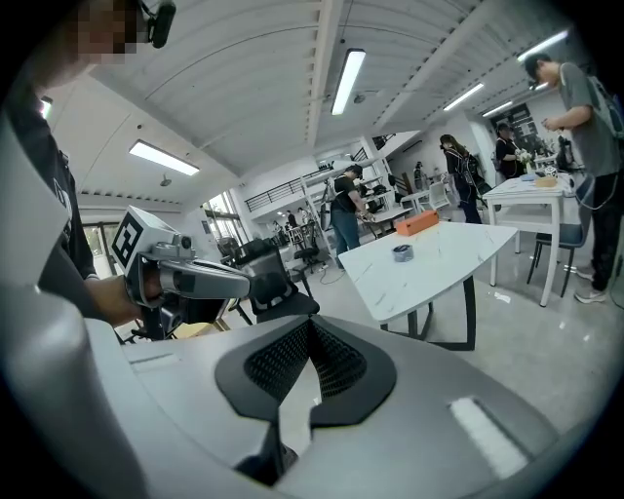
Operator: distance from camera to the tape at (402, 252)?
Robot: 0.548 m
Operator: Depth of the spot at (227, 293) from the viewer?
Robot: 0.146 m
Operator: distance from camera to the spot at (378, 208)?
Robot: 3.652 m
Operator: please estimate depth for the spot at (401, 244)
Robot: 0.738 m
